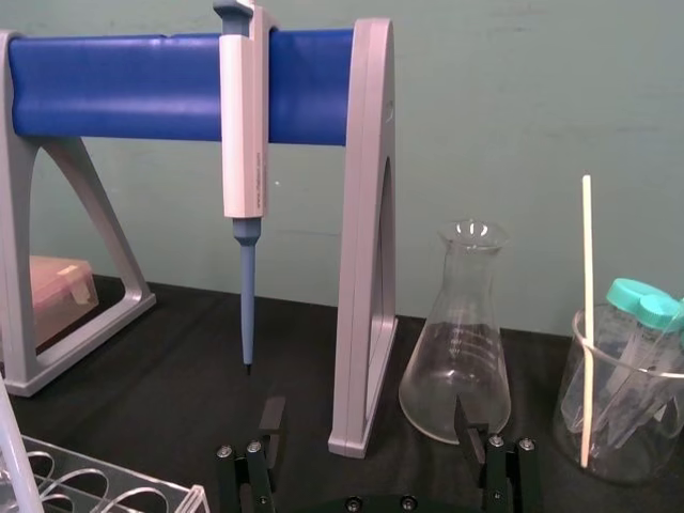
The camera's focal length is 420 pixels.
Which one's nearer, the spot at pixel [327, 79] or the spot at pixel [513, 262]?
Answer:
The nearer one is the spot at pixel [327, 79].
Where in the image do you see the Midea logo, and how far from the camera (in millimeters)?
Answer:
I'd need a view that shows the Midea logo, and this one doesn't.
